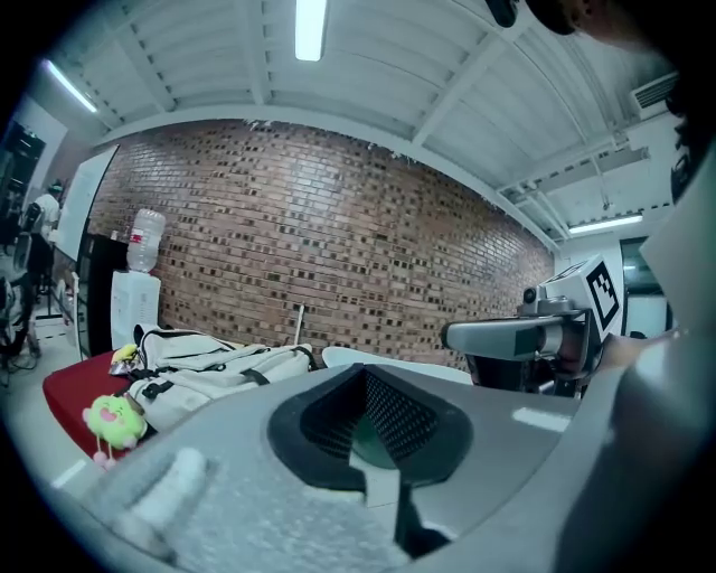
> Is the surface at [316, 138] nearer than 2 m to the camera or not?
Yes.
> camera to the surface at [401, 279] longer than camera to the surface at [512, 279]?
No.
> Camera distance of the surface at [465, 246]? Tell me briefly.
The surface at [465, 246] is at a depth of 1.56 m.
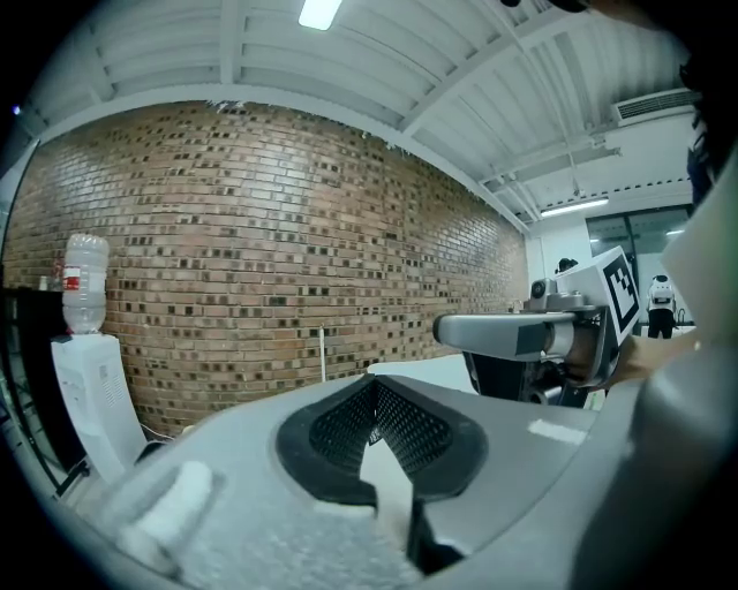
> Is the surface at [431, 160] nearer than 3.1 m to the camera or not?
Yes.
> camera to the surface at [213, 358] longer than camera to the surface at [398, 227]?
No.
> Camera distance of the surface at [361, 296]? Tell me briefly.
The surface at [361, 296] is at a depth of 1.13 m.
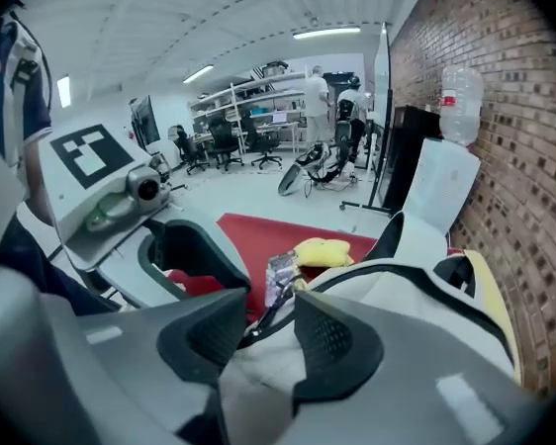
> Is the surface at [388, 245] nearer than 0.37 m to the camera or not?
Yes.
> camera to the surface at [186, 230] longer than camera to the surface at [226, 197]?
No.
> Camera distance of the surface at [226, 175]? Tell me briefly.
The surface at [226, 175] is at a depth of 2.80 m.
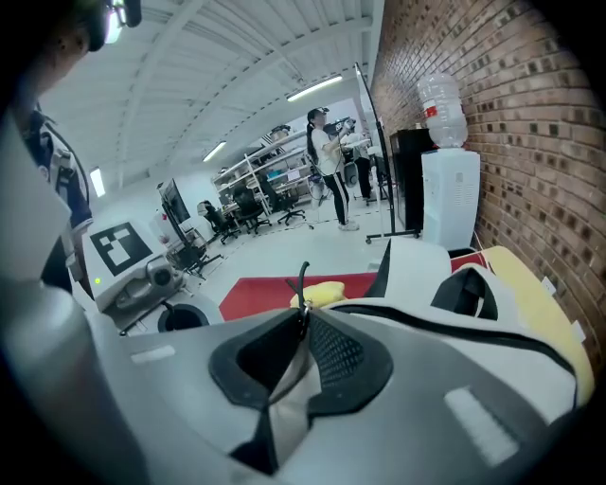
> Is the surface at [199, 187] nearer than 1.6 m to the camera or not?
No.
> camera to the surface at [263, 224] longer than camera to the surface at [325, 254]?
Yes.
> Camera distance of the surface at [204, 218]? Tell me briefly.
The surface at [204, 218] is at a depth of 3.92 m.
